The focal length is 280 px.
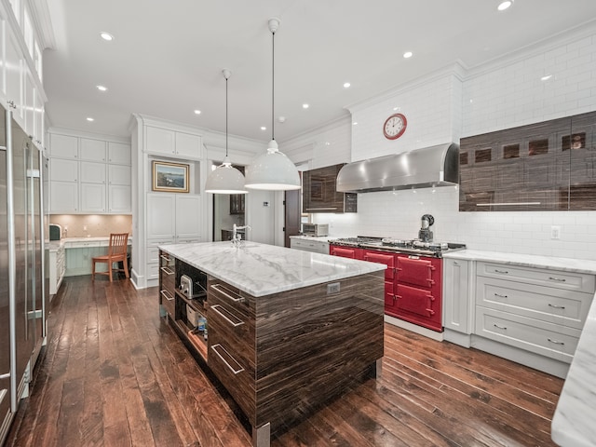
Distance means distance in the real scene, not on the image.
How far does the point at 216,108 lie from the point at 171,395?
13.1 ft

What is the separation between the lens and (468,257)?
2.76 meters

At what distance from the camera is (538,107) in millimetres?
2865

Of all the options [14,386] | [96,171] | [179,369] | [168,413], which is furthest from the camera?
[96,171]

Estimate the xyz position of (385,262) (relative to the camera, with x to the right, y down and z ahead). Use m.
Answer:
(1.04, 0.46, 3.40)

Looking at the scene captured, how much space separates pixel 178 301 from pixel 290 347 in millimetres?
1805

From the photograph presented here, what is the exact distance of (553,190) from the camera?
2.55 meters

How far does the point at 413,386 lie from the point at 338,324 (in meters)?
0.84

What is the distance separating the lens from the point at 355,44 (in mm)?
2850

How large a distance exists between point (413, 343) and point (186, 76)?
3999mm

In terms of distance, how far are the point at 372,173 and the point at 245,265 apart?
2.33 meters

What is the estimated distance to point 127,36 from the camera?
2730 millimetres

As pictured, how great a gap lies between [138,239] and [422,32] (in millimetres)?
5144

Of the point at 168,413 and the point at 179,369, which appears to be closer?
the point at 168,413

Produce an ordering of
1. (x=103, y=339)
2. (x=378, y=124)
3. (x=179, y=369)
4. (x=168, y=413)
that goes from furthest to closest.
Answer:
(x=378, y=124)
(x=103, y=339)
(x=179, y=369)
(x=168, y=413)

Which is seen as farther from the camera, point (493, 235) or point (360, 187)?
point (360, 187)

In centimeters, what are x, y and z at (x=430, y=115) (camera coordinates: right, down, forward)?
(162, -133, 348)

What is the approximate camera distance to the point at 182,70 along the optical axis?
11.0 ft

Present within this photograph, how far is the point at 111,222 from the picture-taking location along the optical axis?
21.0ft

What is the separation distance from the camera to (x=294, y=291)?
1671 mm

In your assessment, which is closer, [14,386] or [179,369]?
[14,386]

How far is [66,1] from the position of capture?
2289 millimetres

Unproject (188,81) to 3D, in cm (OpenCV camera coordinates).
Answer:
(-140, -181, 363)
